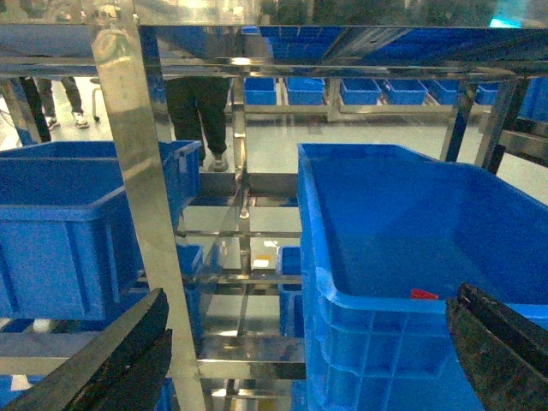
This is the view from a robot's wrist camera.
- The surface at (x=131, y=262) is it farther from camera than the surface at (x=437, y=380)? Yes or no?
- Yes.
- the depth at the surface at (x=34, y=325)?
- 0.484m.
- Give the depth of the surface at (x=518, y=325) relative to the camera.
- 0.078m.
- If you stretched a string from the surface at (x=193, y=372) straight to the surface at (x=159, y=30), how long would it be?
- 0.394m.
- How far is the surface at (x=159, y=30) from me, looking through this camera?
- 0.298m.
